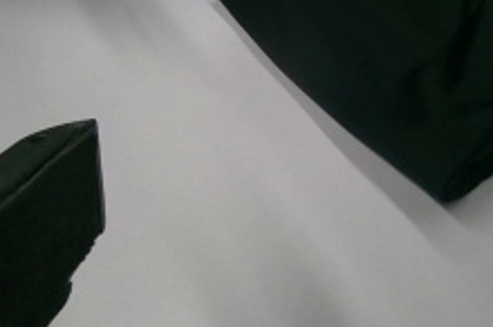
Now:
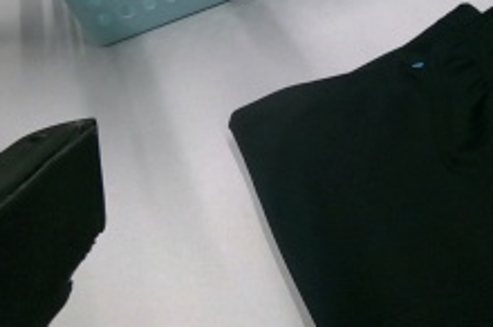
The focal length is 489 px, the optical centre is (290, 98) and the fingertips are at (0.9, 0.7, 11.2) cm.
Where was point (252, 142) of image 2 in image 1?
out of view
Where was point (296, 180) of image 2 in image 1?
[273, 6]
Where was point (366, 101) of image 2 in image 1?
out of view
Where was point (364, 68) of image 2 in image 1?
out of view
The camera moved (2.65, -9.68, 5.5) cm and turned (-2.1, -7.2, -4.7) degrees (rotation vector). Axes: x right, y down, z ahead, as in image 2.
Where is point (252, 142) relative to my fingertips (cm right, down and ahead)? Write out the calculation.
Same point in image 1: out of view, so can't triangulate
Estimated depth ≈ 23.6 cm
Right of the camera = (x − centre x) × depth / focal length = (252 − 290) × 23.6 / 489 = -1.8 cm
Down from the camera = (y − centre y) × depth / focal length = (142 − 98) × 23.6 / 489 = 2.1 cm
Offset = (right, down, depth) − fingertips = (-1.8, 2.1, 23.6) − (0.9, 0.7, 11.2) = (-2.7, 1.4, 12.4) cm
Between the fingers? no
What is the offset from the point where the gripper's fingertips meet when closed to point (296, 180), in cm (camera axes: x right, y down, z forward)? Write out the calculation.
Same point in image 1: (273, 6)
Lens distortion: small
Without the rotation = (273, 6) rotated by (2.1, 7.2, 4.7) degrees = (343, -12)
Parallax in y = -12 − 180 = -192 px
Pixels from centre = -12 − 98 = -110 px
Depth = (focal length × move down − pixels from centre × move ahead) / parallax = (489 × (-9.68) − (-110) × 5.5) / (-192) = (-4733.52 − (-605)) / (-192) = -4128.52 / (-192) = 21.5 cm
Right of the camera = (x − centre x) × depth / focal length = (296 − 290) × 21.5 / 489 = 0.3 cm
Down from the camera = (y − centre y) × depth / focal length = (180 − 98) × 21.5 / 489 = 3.6 cm
Offset = (right, down, depth) − fingertips = (0.3, 3.6, 21.5) − (0.9, 0.7, 11.2) = (-0.6, 2.9, 10.3) cm
Between the fingers? no
